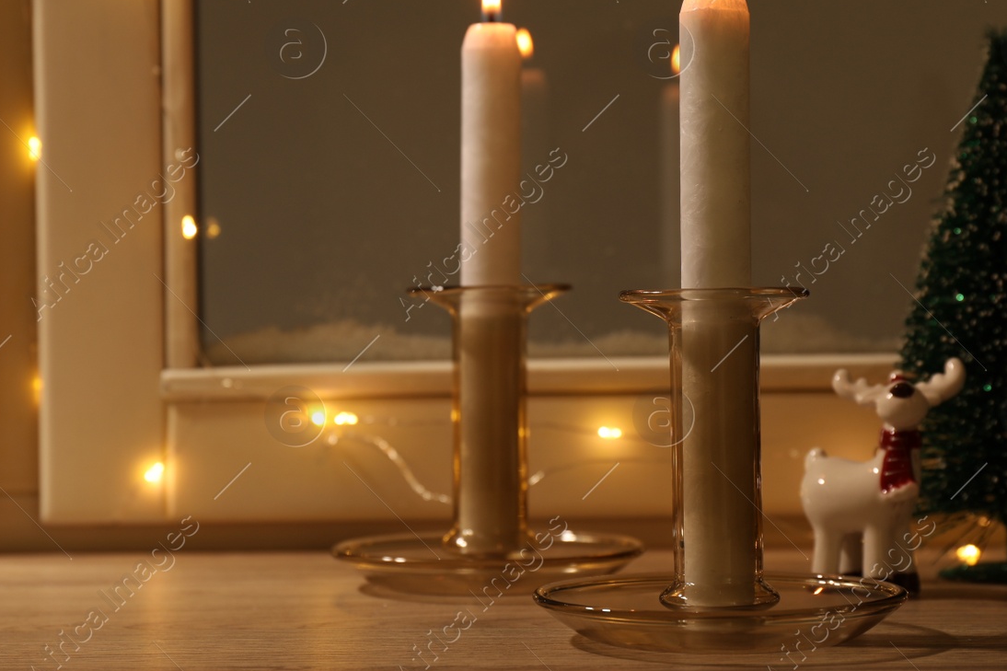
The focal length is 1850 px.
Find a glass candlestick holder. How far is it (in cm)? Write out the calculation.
Position in the image: (719, 506)
Endpoints: (712, 291), (722, 647)
Apparent size = √((722 − 712)² + (647 − 291)²) = 356 px
True size ≈ 11.3 cm
Distance from the camera = focal length × true size / apparent size = 1850 × 11.3 / 356 = 58.7 cm
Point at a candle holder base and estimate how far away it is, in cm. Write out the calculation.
Position in the image: (722, 627)
Endpoints: (542, 606), (901, 603)
Apparent size = √((901 − 542)² + (606 − 603)²) = 359 px
True size ≈ 11.3 cm
Distance from the camera = focal length × true size / apparent size = 1850 × 11.3 / 359 = 58.2 cm
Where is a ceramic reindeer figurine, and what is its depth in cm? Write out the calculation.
Position in the image: (876, 482)
Endpoints: (844, 571), (906, 376)
Apparent size = √((906 − 844)² + (571 − 376)²) = 205 px
True size ≈ 7.5 cm
Distance from the camera = focal length × true size / apparent size = 1850 × 7.5 / 205 = 67.7 cm
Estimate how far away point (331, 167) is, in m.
0.849
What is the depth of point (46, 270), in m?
0.837
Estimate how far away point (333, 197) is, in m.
0.849
